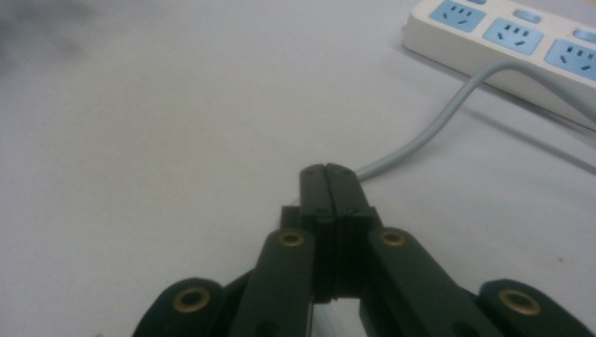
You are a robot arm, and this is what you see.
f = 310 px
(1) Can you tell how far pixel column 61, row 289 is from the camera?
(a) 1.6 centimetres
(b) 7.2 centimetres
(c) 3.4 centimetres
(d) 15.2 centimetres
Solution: d
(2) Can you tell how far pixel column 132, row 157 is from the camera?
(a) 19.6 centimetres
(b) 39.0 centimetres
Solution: a
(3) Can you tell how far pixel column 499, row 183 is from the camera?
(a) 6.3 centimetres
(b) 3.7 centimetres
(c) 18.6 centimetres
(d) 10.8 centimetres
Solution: c
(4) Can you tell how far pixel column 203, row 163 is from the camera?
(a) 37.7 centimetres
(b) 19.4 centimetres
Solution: b
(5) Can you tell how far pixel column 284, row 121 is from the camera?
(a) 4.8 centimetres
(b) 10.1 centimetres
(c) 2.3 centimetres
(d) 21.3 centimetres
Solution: d
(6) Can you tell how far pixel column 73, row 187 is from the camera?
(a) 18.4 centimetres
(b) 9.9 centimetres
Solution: a
